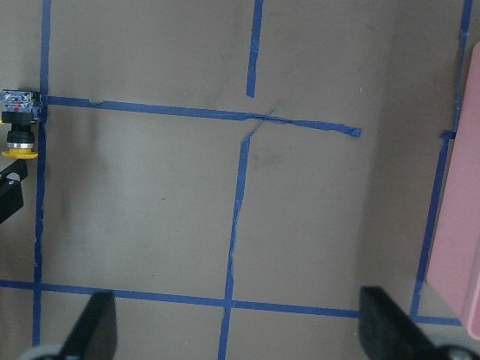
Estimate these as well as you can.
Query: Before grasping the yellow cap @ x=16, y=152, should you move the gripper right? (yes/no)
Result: no
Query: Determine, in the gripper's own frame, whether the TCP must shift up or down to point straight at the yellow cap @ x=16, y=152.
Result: up
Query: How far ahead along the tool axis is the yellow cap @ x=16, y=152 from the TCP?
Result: 0.295 m
